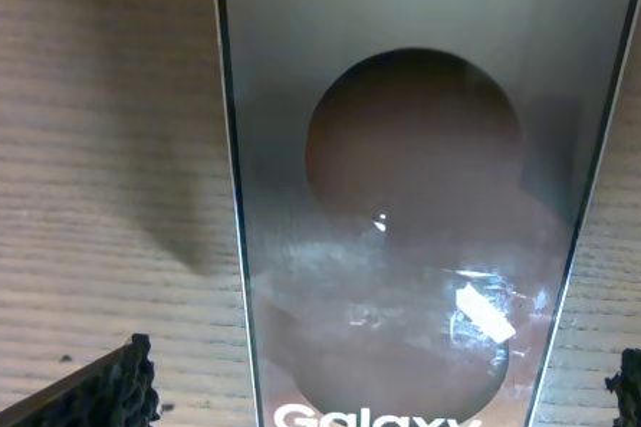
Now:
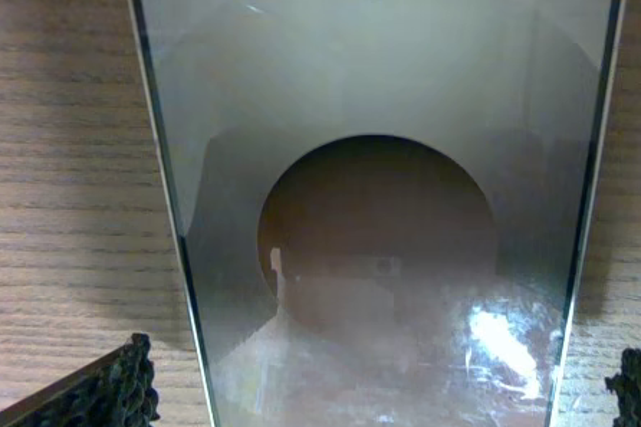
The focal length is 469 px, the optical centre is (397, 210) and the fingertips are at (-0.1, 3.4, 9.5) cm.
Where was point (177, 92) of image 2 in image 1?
[247, 10]
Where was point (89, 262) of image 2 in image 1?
[137, 164]
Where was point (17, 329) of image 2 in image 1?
[66, 227]
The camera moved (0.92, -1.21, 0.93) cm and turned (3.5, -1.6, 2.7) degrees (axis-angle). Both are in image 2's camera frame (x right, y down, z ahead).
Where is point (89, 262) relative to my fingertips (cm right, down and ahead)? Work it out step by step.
Match in image 1: (137, 164)
Lens distortion: small
Corrected for the turn = (137, 164) rotated by (-3.5, 1.6, -2.7) degrees = (154, 205)
Disparity in x = 154 - 89 = 65 px
Pixels from centre = 154 - 397 = -243 px
Depth = (focal length * move right - pixels from centre * move ahead) / disparity = (469 * 0.92 - (-243) * 0.93) / 65 = (431.48 - (-225.99)) / 65 = 657.47 / 65 = 10.1 cm
Right of the camera = (x - centre x) * depth / focal length = (89 - 397) * 10.1 / 469 = -6.6 cm
Down from the camera = (y - centre y) * depth / focal length = (262 - 210) * 10.1 / 469 = 1.1 cm
From the fingertips = (right, down, depth) - fingertips = (-6.6, 1.1, 10.1) - (-0.1, 3.4, 9.5) = (-6.5, -2.3, 0.6) cm
Would closing now pinch that exact spot? no
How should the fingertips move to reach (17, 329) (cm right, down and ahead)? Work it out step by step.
Match in image 1: (66, 227)
Lens distortion: small
Corrected for the turn = (66, 227) rotated by (-3.5, 1.6, -2.7) degrees = (85, 270)
Disparity in x = 85 - 17 = 68 px
Pixels from centre = 85 - 397 = -312 px
Depth = (focal length * move right - pixels from centre * move ahead) / disparity = (469 * 0.92 - (-312) * 0.93) / 68 = (431.48 - (-290.16)) / 68 = 721.64 / 68 = 10.6 cm
Right of the camera = (x - centre x) * depth / focal length = (17 - 397) * 10.6 / 469 = -8.6 cm
Down from the camera = (y - centre y) * depth / focal length = (329 - 210) * 10.6 / 469 = 2.7 cm
From the fingertips = (right, down, depth) - fingertips = (-8.6, 2.7, 10.6) - (-0.1, 3.4, 9.5) = (-8.5, -0.7, 1.1) cm
Would closing now pinch that exact spot? no
